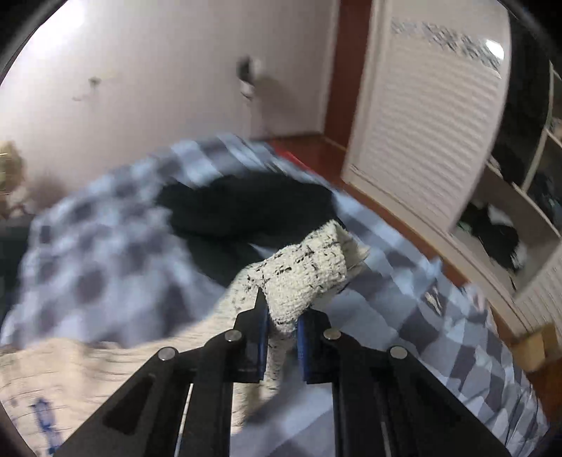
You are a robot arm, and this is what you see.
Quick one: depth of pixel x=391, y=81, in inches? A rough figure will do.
Pixel x=391, y=81 sits about 39 inches away.
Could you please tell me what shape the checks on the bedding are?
The checks on the bedding are roughly square.
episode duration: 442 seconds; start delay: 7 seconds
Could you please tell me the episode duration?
The episode duration is 442 seconds.
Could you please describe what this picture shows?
A black gripper is holding up part of a cream, textured fabric item over a bed with grey checked bedding, with an open closet nearby.
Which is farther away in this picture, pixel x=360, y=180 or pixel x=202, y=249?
Pixel x=360, y=180 sits farther back.
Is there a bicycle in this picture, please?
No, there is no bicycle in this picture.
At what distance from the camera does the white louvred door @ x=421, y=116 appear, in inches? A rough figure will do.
37 inches.
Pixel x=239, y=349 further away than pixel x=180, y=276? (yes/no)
no
